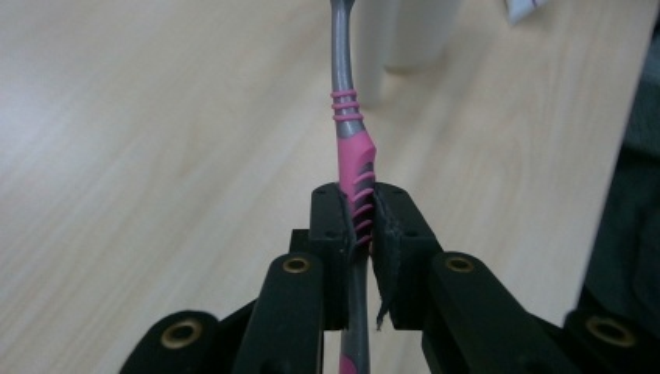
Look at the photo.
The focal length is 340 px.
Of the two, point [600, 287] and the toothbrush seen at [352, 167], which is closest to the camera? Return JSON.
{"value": "toothbrush seen at [352, 167]"}
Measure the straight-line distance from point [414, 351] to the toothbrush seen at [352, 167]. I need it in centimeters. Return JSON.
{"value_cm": 13.1}
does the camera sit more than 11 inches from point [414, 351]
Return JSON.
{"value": false}
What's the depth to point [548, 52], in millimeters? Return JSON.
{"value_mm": 261}
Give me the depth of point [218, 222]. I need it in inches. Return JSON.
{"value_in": 8.3}
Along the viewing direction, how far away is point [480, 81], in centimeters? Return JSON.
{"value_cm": 25.1}
